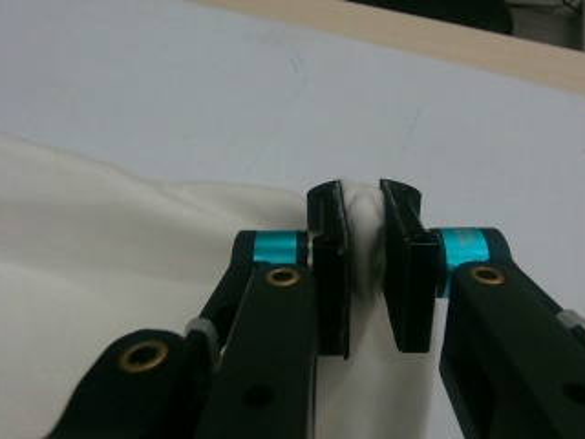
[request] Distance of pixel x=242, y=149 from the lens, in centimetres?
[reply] 22.9 centimetres, roughly.
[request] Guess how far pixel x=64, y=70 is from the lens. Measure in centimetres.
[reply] 28.8 centimetres or so.
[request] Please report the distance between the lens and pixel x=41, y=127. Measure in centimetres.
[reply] Roughly 25.5 centimetres.
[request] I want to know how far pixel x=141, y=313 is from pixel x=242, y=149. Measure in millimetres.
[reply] My estimate is 103 millimetres.
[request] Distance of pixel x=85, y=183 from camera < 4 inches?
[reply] No
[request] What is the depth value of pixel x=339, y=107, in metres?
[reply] Pixel x=339, y=107 sits about 0.243 metres away.
